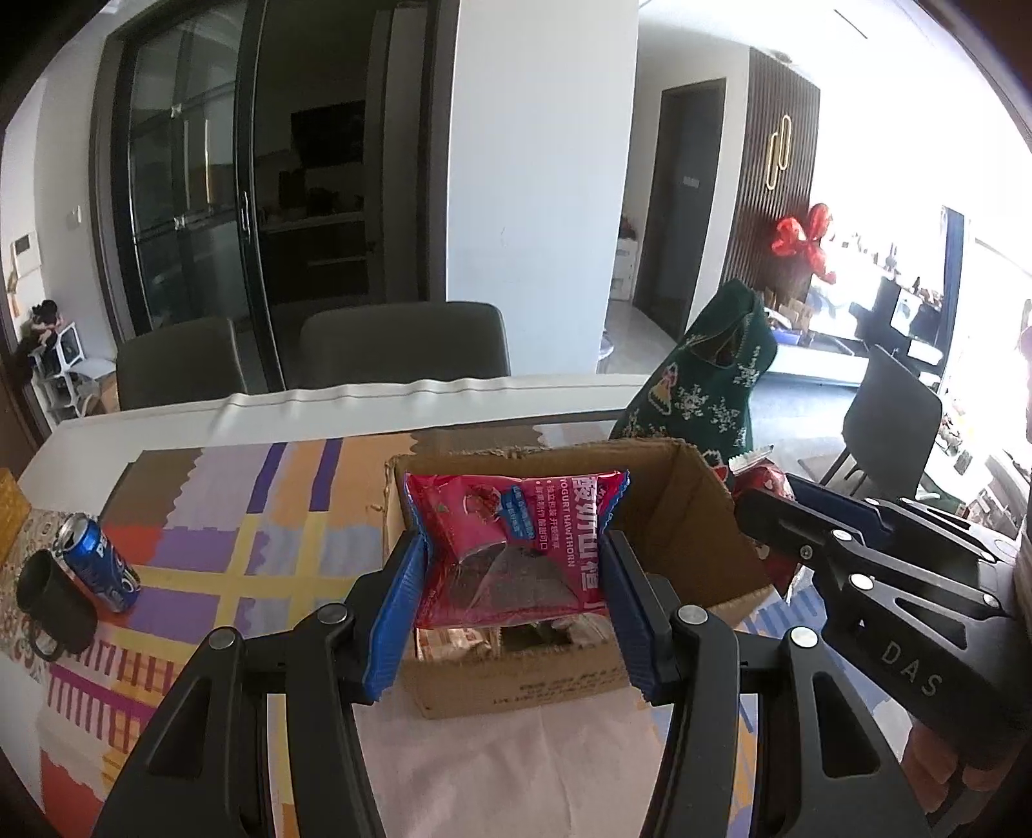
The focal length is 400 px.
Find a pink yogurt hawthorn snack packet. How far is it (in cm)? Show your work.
Location: (514, 548)
Edge pixels: (516, 478), (518, 624)
Apparent span = √((518 − 516)² + (624 − 478)²) = 146 px
Actual span ≈ 4.6 cm
Distance from the camera = focal length × actual span / apparent span = 400 × 4.6 / 146 = 12.6 cm
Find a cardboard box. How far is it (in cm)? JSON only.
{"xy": [675, 513], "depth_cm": 31.9}
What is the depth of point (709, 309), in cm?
39.0
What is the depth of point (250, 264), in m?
1.150
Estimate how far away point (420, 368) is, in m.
0.662
